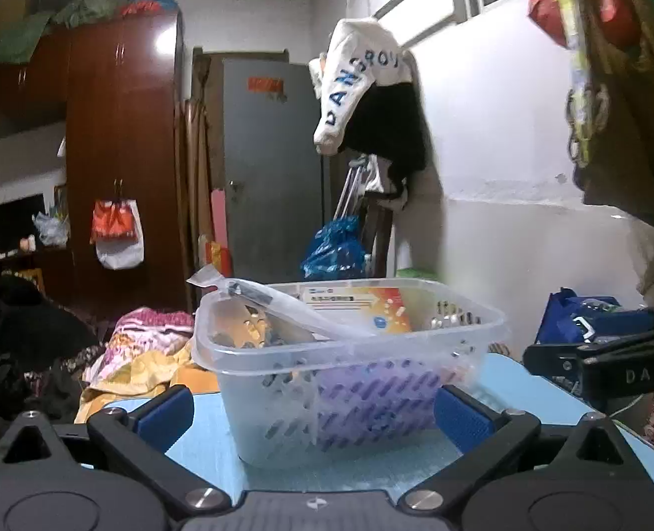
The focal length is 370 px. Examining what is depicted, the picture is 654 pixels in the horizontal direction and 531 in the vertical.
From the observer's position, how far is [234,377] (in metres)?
0.26

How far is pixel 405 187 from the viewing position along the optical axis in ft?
5.05

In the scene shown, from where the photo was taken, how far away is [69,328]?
108.7cm

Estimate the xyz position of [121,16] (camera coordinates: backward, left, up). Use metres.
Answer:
(-1.826, 1.365, 1.771)

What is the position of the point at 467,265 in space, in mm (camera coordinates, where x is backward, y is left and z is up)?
(-1261, -502, 7)

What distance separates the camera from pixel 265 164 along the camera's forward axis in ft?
8.81

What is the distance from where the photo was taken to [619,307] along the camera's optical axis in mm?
626

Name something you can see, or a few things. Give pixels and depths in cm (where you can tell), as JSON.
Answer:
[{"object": "wardrobe", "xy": [114, 150], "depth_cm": 205.2}, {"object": "light blue table", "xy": [363, 464], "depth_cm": 30.2}, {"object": "clear plastic basket", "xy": [353, 349]}, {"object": "clear plastic packet", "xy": [273, 302]}]

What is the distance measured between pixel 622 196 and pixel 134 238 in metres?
2.41

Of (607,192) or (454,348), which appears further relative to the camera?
(607,192)

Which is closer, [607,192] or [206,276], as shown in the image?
[206,276]

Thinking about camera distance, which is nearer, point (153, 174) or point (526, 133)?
point (526, 133)

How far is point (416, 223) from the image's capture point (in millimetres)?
1584

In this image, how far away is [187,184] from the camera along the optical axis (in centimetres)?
248.9

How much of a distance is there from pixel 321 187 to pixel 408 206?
4.430 feet

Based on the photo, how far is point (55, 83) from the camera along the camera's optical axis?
1.79m

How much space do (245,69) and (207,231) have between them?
128.4cm

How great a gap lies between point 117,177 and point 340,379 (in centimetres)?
236.8
